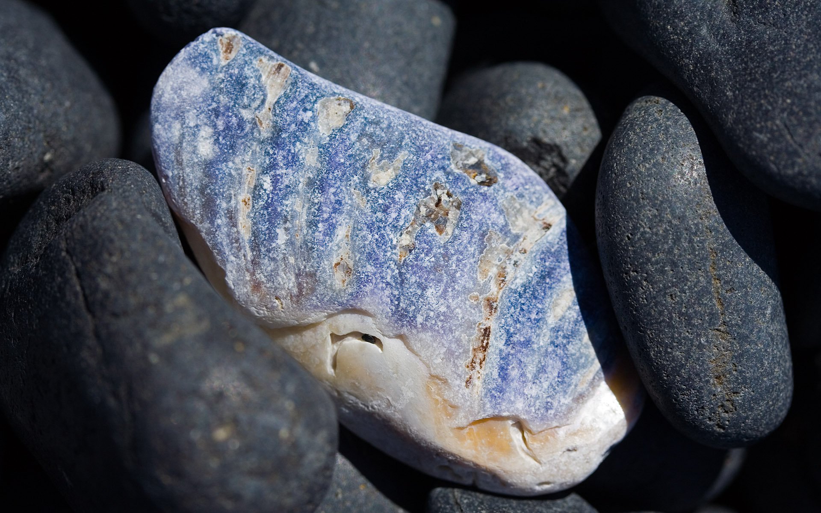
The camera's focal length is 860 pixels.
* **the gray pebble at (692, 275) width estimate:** 0.6 inches
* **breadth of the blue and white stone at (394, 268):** 1.0 inches
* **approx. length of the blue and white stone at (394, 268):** 2.1 inches
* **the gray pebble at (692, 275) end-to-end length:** 1.3 inches
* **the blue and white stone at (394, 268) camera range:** 3.0 inches
